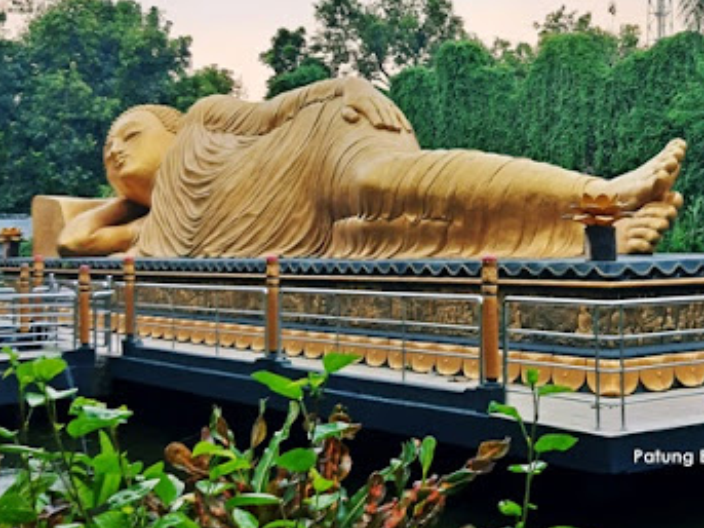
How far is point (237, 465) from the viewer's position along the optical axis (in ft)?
5.14

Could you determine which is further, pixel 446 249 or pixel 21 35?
pixel 21 35

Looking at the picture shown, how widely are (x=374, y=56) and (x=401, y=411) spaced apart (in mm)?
21946

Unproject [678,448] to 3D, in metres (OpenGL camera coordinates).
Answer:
(1.57, -0.89, -5.10)

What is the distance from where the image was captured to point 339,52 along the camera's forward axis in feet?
89.4

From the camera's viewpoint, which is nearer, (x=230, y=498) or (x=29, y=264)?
(x=230, y=498)

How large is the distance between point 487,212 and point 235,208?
404cm

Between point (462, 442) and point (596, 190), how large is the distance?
2177 mm

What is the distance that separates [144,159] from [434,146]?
9.45 m

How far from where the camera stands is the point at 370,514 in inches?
67.3

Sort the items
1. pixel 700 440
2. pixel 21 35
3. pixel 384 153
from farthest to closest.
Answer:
pixel 21 35
pixel 384 153
pixel 700 440

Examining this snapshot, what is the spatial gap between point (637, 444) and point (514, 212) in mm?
3063

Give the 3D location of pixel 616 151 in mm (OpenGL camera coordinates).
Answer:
(4588, 1959, -18398)

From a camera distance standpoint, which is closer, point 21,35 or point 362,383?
point 362,383

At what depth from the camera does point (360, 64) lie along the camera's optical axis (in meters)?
27.5

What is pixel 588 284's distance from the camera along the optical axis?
6.16 metres

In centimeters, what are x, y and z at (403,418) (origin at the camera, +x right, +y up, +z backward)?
(30, -89, -631)

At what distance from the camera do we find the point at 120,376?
9.40 meters

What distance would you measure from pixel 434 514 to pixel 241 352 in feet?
23.6

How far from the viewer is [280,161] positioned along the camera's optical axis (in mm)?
10956

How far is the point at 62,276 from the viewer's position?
12.8m

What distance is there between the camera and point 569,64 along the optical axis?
1902 cm

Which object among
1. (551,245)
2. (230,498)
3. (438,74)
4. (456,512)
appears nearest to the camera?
(230,498)
